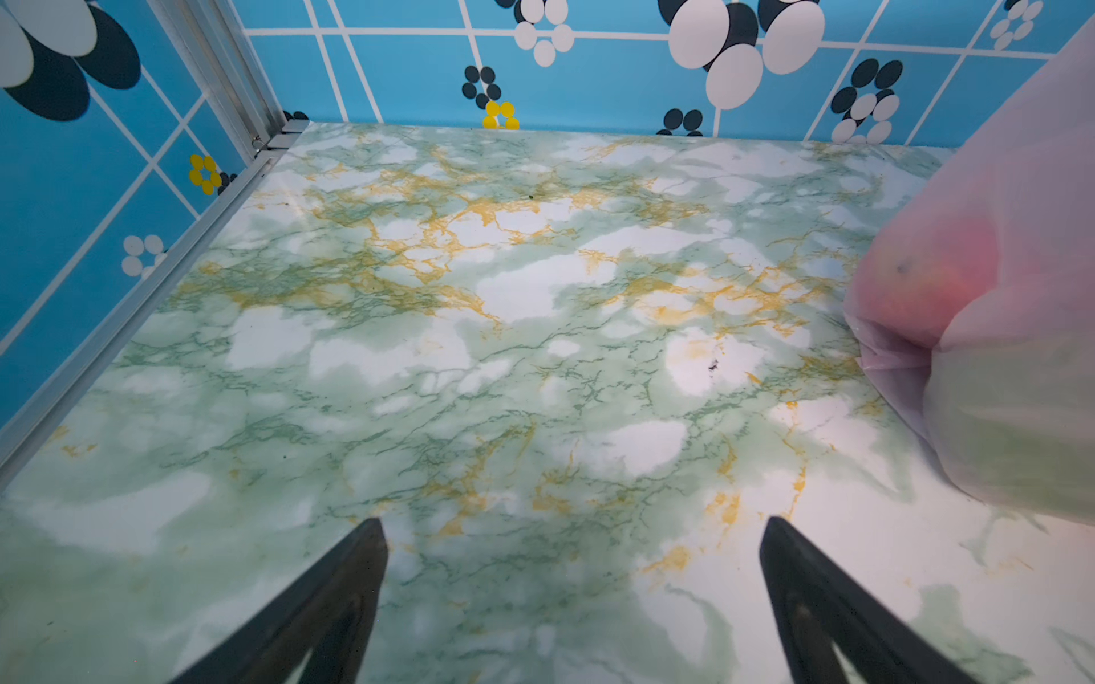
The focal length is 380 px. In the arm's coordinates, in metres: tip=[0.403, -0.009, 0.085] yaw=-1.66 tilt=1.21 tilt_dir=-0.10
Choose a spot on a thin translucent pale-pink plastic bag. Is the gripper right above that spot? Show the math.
Thin translucent pale-pink plastic bag: at (971, 293)
Where the gripper would land: (559, 595)
Gap right in the image: about 0.180 m
Gap up in the image: about 0.095 m
Image right, in the arm's axes = (cos(yaw), sin(yaw)) = (cos(-1.66), sin(-1.66)) = (-0.089, -0.996)
Image up, in the arm's axes = (-sin(yaw), cos(yaw)) = (0.996, -0.089)
Move = gap right * image right + gap up * image up = 0.180 * (-0.089, -0.996) + 0.095 * (0.996, -0.089) = (0.079, -0.188) m
Target = tip + move = (0.403, -0.009) + (0.079, -0.188) = (0.482, -0.197) m
Length of the move = sqrt(0.079^2 + (-0.188)^2) = 0.204 m
Lined up (within 0.02 m)? 0.204 >= 0.02, so no
